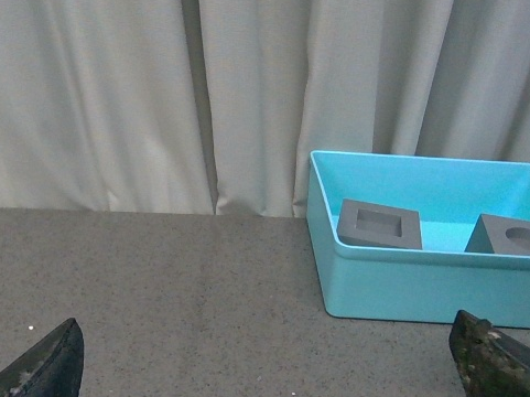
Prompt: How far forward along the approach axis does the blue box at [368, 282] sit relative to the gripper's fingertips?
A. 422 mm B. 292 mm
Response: B

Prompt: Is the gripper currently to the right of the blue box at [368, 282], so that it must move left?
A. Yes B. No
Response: B

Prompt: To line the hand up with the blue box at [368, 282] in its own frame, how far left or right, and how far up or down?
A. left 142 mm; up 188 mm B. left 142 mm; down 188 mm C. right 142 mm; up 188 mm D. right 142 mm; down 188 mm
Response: D

